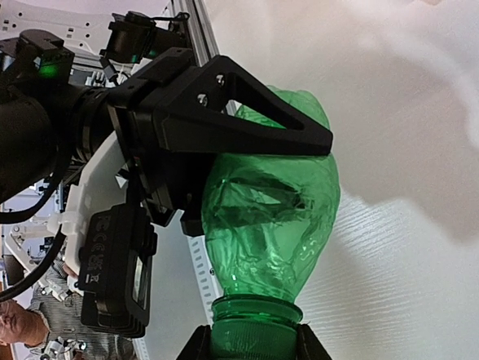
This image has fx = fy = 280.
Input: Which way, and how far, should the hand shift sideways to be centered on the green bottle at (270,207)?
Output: 0.7 centimetres right
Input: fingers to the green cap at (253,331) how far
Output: roughly 1.7 centimetres
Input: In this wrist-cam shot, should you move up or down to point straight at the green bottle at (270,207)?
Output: up
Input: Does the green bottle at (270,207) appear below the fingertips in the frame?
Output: no
